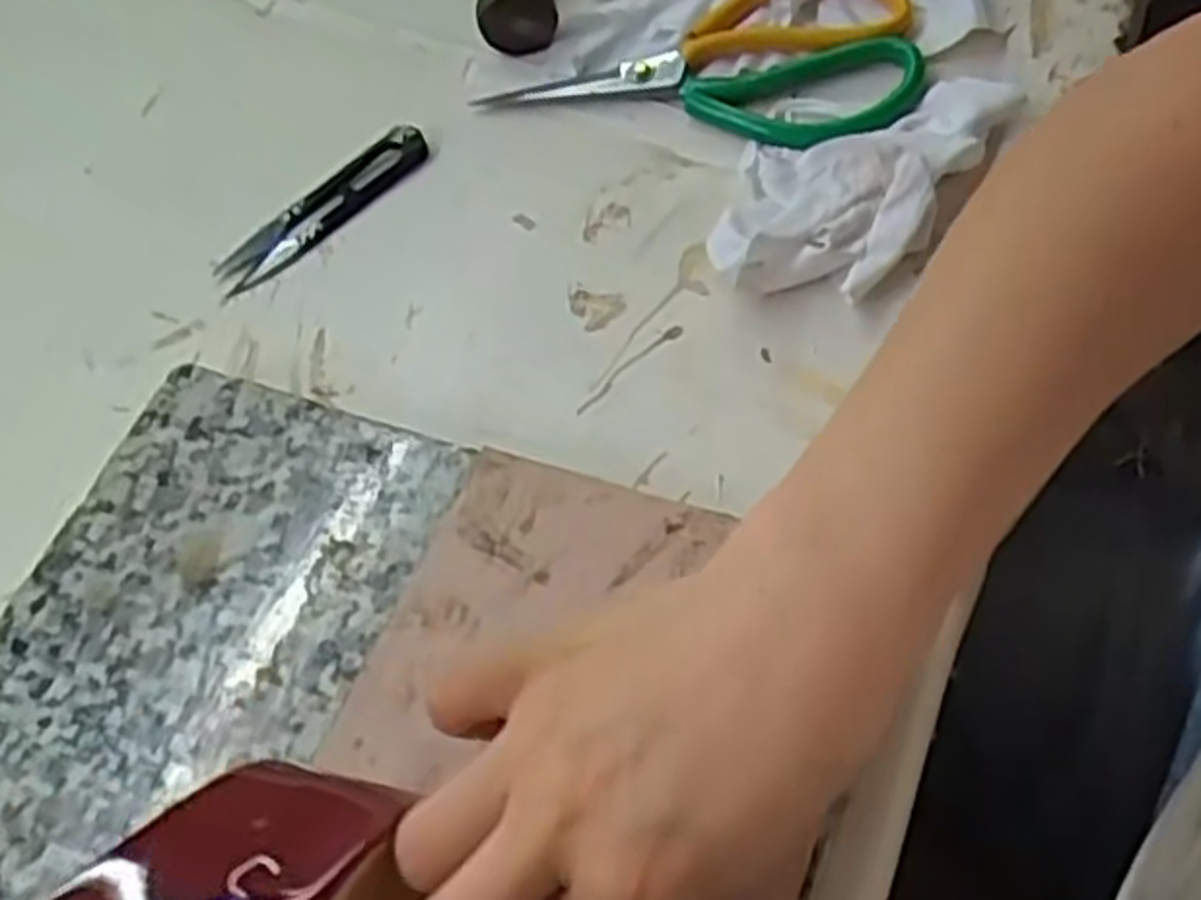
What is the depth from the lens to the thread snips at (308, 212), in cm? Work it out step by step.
Edge pixels: (225, 284), (423, 134)
Physical span across the view ≈ 10.4 cm
Span in pixels = √((423 - 225)² + (284 - 134)²) = 248 px
Focal length ≈ 1150 px
Distance from the camera = focal length × physical span / span in pixels = 1150 × 10.4 / 248 = 48.2 cm
